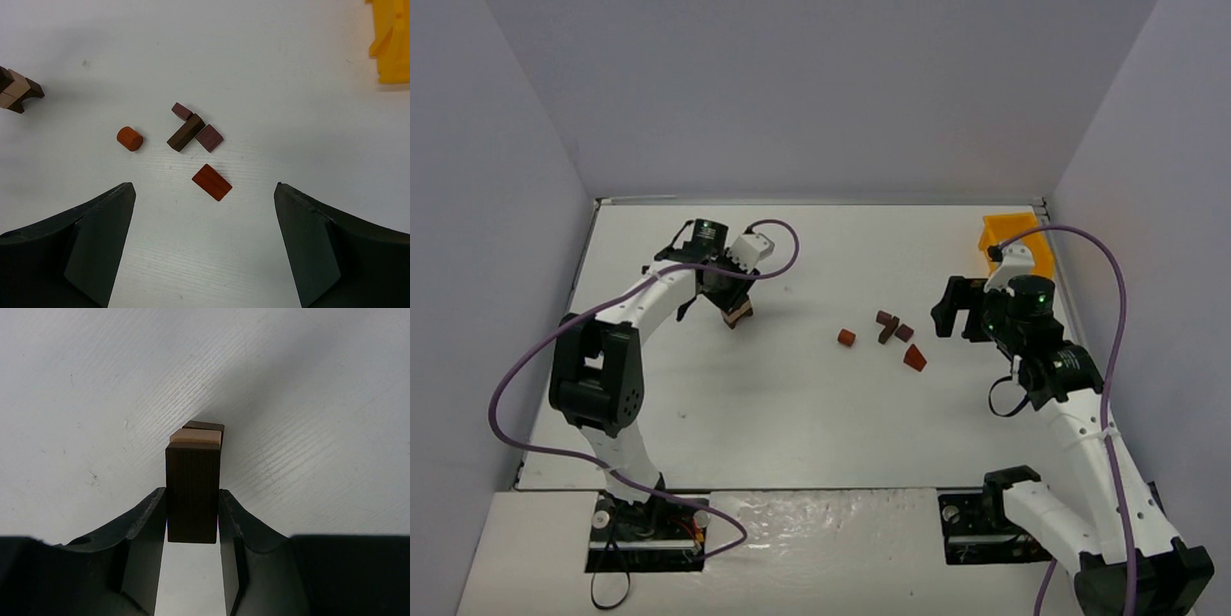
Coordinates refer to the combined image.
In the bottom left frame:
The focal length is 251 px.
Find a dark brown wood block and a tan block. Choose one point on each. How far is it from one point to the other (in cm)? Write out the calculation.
Dark brown wood block: pixel (192, 494), depth ≈ 14.1 cm
Tan block: pixel (195, 436), depth ≈ 15.0 cm
Offset across the image ≈ 3.3 cm
Depth offset = 15.0 - 14.1 = 0.9 cm
Straight-line distance = √(offset across the image² + depth offset²) = √(3.3² + 0.9²) = 3.4 cm
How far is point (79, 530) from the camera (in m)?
0.25
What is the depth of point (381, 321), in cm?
16.9
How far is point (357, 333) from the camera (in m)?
0.17
